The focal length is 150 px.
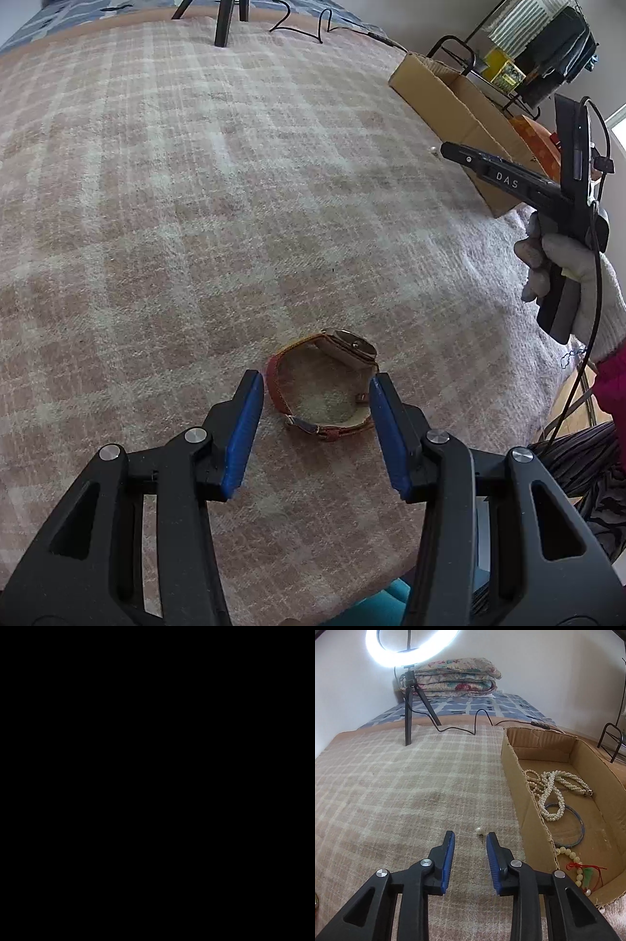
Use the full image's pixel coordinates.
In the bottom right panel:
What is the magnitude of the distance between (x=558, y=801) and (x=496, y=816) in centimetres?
9.8

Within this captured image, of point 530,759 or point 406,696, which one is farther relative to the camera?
point 406,696

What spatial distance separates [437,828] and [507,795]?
0.104 m

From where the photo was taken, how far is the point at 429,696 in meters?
0.942

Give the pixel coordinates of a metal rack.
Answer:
(620, 740)

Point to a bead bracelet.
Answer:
[576, 863]

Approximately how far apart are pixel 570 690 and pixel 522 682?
56.8 centimetres

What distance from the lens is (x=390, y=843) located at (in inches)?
5.73

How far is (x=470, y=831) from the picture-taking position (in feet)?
0.532

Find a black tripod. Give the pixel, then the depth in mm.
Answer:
[409,709], 317 mm

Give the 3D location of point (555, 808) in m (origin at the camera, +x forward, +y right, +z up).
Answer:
(0.177, 0.119, -0.030)

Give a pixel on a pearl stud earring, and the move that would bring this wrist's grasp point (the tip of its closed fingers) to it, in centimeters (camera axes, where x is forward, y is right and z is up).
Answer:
(479, 831), offset (3.2, 1.1, -0.6)

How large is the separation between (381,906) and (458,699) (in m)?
1.023

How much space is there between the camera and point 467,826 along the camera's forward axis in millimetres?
167

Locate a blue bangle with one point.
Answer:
(577, 833)

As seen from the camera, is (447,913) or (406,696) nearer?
(447,913)

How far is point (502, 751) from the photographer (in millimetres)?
235

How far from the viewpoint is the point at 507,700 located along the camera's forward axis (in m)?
0.953

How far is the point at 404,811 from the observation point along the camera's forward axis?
18.0 cm

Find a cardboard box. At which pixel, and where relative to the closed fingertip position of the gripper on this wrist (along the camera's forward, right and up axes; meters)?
(517, 783), offset (0.034, 0.054, 0.049)

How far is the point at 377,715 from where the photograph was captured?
0.767 meters

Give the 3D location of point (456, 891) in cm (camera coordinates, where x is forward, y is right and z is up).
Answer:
(11.2, -1.3, -9.9)

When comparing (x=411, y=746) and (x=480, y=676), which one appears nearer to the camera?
(x=411, y=746)
